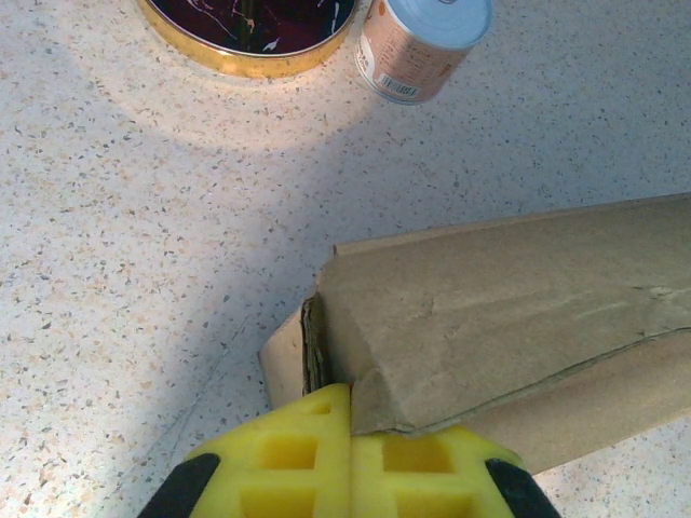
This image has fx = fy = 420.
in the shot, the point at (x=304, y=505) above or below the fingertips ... below
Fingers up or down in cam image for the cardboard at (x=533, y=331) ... up
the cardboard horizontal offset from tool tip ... right by 4 cm
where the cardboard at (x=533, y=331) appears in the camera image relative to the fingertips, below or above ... above
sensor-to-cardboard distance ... 9 cm
